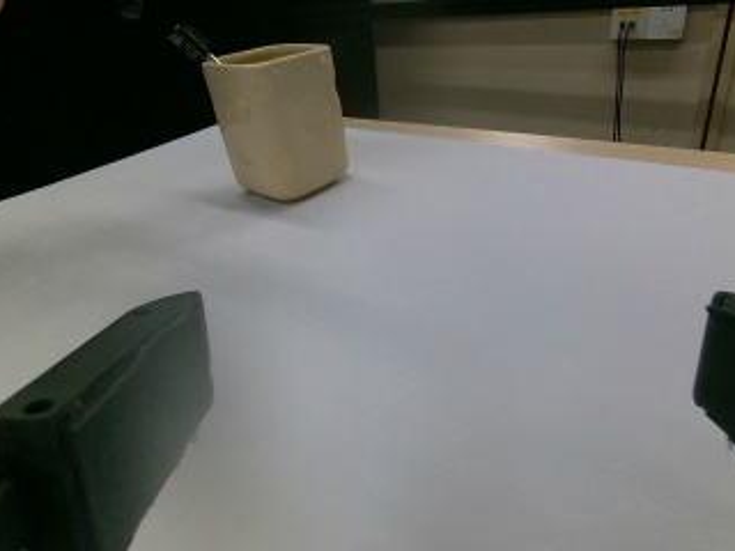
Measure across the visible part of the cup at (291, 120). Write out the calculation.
Actual span: about 9.6 cm
Edge pixels: (223, 135), (340, 111)
Span in pixels = sqrt((340 - 223)^2 + (135 - 111)^2) = 119 px
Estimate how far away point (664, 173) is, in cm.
37.8
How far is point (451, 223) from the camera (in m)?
0.35
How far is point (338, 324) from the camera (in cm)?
26.4
